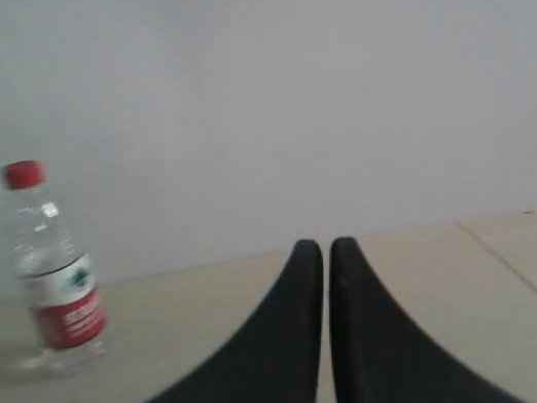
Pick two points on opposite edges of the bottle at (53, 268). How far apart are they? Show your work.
Real span ≈ 22.6 cm
Edges: (21, 162), (83, 367)
Apparent span = √((83 - 21)² + (367 - 162)²) = 214 px
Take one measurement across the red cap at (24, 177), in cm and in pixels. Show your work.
Real span ≈ 2.6 cm
Edges: (21, 161), (26, 187)
Apparent span = √((26 - 21)² + (187 - 161)²) = 26 px
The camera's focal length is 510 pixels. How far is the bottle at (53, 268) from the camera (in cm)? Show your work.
Depth = focal length · real span / apparent span = 510 · 22.6 / 214 = 53.9 cm
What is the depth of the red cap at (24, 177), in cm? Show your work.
Depth = focal length · real span / apparent span = 510 · 2.6 / 26 = 51.0 cm
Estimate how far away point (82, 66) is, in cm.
60.5
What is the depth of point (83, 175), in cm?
64.3
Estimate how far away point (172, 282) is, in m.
0.697
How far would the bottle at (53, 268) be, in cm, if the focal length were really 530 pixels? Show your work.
Depth = focal length · real span / apparent span = 530 · 22.6 / 214 = 56.0 cm
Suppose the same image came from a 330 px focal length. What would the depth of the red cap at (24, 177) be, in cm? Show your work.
Depth = focal length · real span / apparent span = 330 · 2.6 / 26 = 33.0 cm
